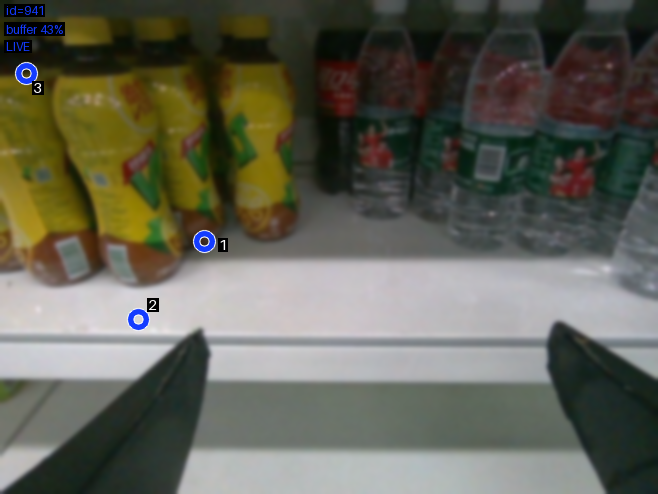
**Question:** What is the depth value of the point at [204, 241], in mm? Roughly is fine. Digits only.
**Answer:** 413

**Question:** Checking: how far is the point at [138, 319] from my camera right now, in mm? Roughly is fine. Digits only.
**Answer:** 322

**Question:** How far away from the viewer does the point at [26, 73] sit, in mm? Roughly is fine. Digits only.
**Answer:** 290

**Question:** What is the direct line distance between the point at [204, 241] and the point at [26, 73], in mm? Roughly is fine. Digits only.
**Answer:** 189

